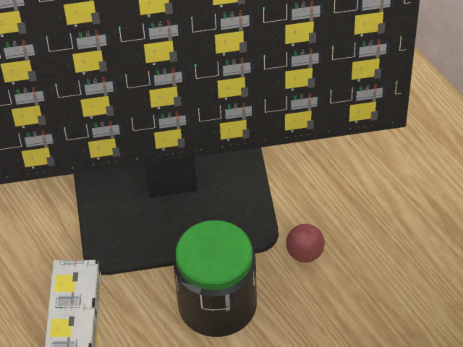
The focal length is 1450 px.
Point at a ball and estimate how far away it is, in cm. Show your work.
Location: (305, 243)
Edge pixels: (305, 223), (305, 262)
Size in pixels = 262 - 223 = 39 px
True size ≈ 4.2 cm
Depth = focal length × true size / size in pixels = 1450 × 4.2 / 39 = 156.2 cm
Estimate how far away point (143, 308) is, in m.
1.579
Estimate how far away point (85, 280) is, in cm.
155.9
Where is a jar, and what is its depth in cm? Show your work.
Location: (215, 278)
Edge pixels: (213, 220), (216, 336)
Size in pixels = √((216 - 213)² + (336 - 220)²) = 116 px
True size ≈ 12.8 cm
Depth = focal length × true size / size in pixels = 1450 × 12.8 / 116 = 160.0 cm
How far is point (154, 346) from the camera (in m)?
1.551
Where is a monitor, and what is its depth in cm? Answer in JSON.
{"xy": [188, 105], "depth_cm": 151.7}
